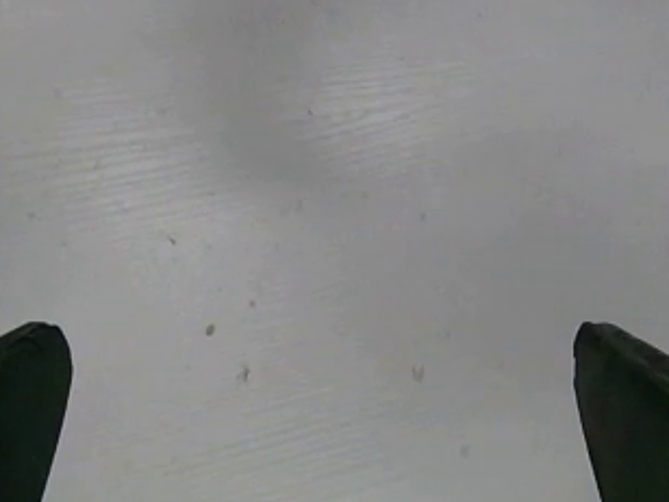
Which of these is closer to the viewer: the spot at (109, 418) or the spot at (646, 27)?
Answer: the spot at (109, 418)
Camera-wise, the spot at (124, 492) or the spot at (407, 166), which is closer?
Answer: the spot at (124, 492)
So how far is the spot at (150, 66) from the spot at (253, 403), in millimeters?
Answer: 175 millimetres
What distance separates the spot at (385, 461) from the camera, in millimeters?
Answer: 421 millimetres
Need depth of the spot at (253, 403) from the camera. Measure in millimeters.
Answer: 408 millimetres
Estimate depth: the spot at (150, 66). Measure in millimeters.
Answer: 428 millimetres
